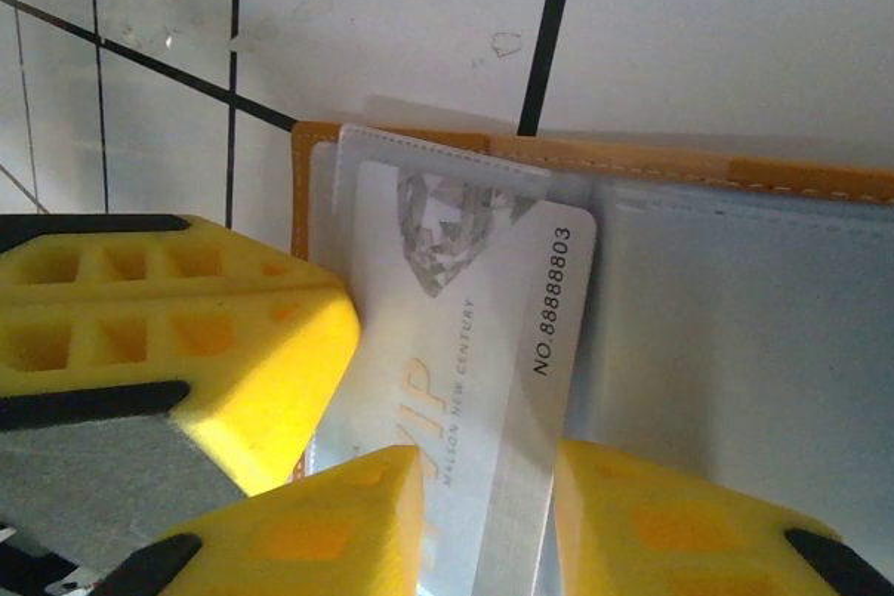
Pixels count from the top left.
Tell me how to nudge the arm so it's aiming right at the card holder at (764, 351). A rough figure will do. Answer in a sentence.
Move 4 cm to the right and 3 cm up.
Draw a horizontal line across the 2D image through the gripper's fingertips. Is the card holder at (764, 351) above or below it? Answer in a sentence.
The card holder at (764, 351) appears above the gripper's fingertips in the 2D image.
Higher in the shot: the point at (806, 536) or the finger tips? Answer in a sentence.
The finger tips are higher in the shot.
